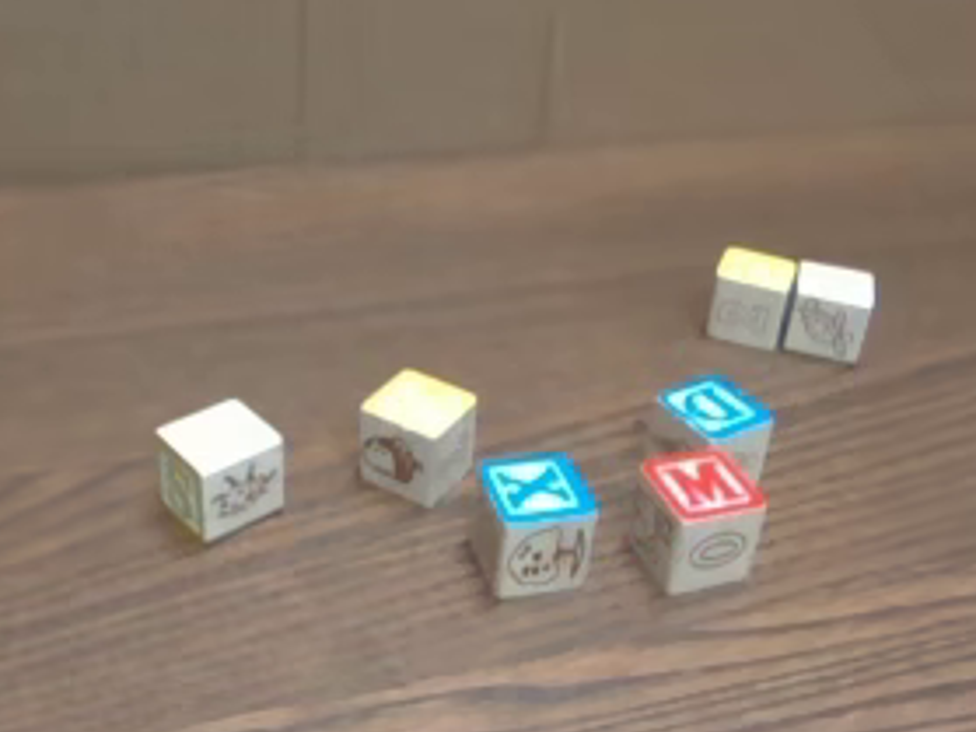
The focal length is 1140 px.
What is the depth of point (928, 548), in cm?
38.0
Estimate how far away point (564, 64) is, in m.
0.66
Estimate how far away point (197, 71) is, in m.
0.60
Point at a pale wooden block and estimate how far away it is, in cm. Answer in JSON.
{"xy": [215, 443], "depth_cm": 36.1}
